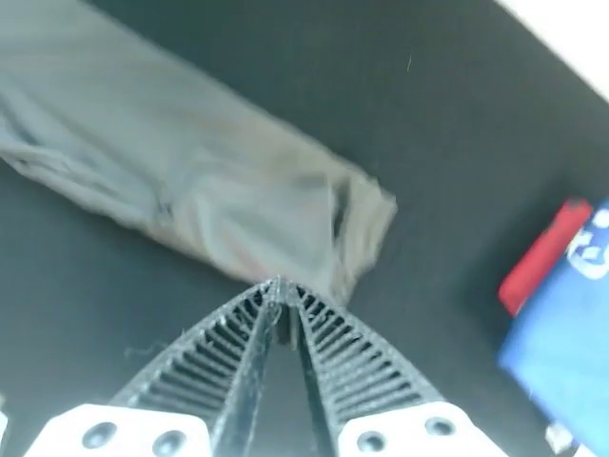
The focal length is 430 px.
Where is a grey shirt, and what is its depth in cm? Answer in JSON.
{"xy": [210, 190], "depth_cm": 32.6}
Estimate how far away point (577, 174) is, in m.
0.382
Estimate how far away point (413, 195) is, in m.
0.360
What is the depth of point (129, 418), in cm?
7.4
